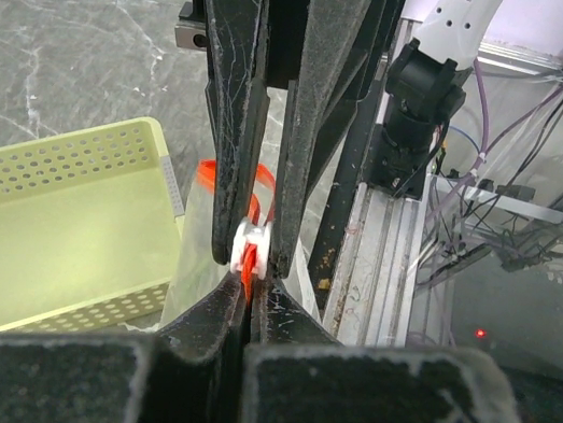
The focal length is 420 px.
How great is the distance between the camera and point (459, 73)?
45.8 centimetres

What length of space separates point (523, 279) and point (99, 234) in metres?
0.901

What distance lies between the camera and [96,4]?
732 millimetres

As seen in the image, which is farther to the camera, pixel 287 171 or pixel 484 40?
pixel 484 40

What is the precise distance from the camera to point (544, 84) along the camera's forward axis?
2.416 ft

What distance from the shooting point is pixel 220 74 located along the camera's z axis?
4.13 inches

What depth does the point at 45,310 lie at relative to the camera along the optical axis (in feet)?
1.420

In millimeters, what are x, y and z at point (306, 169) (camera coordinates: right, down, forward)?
(6, -11, 107)

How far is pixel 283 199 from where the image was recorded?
0.106 m

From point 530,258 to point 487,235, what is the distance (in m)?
0.113

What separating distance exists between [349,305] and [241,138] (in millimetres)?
384

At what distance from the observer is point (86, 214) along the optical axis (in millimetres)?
499

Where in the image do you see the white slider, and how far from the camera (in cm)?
(251, 241), 11.0 cm

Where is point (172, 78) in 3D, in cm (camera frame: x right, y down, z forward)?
(-16.6, -20.4, 64.0)

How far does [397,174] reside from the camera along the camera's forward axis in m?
0.544

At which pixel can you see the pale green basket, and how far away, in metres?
(39,222), 0.489 metres

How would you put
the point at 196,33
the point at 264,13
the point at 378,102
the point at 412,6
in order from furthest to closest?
the point at 412,6 > the point at 378,102 > the point at 196,33 > the point at 264,13

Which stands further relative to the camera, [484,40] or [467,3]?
[484,40]

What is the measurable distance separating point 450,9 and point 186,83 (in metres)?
0.377
